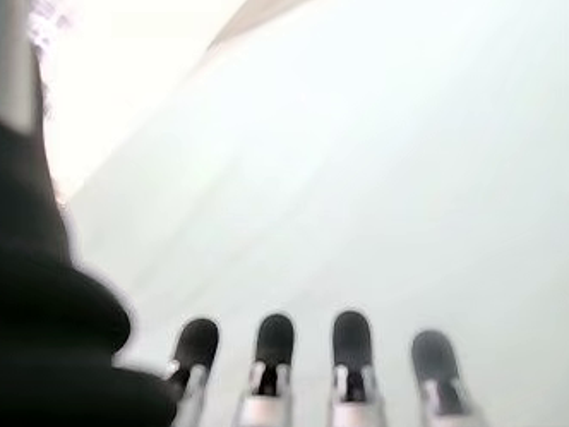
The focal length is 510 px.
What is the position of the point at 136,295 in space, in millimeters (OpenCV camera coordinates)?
(-179, 99, 611)

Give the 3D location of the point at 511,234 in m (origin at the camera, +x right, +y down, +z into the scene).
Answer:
(0.153, 0.014, 0.347)

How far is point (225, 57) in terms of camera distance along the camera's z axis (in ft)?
2.825

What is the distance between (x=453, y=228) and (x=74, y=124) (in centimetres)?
318.2

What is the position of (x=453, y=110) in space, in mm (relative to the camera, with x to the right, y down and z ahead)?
(144, -86, 455)

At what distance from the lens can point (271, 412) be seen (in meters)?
0.136

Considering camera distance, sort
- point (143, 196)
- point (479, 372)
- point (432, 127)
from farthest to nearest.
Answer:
point (143, 196)
point (432, 127)
point (479, 372)

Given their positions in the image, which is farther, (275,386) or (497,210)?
(497,210)

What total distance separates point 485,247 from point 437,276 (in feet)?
0.123

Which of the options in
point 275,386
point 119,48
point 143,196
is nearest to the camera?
point 275,386

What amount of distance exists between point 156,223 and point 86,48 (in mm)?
2823

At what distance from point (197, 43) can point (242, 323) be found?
327.2 centimetres

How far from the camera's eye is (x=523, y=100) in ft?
1.343

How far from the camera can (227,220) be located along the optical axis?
58.8 cm

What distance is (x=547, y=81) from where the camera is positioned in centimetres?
40.4

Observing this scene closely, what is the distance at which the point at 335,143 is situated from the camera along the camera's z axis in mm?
543

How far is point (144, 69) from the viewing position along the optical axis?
131.40 inches

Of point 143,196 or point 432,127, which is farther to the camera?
point 143,196

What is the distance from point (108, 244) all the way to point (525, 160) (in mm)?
539

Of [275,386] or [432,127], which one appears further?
[432,127]

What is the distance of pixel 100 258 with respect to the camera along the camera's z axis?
0.704m

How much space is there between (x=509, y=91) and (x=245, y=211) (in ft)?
0.927

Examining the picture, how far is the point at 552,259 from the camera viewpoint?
323 millimetres
